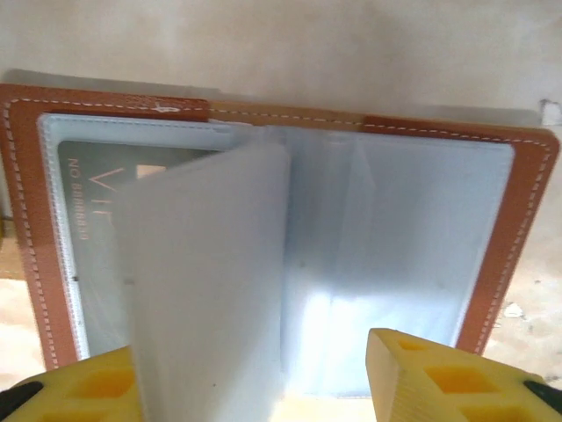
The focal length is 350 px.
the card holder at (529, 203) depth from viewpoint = 114 millimeters.
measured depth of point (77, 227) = 109 millimeters.
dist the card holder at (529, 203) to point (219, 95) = 106 millimeters.
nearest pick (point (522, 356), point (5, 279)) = Point (5, 279).
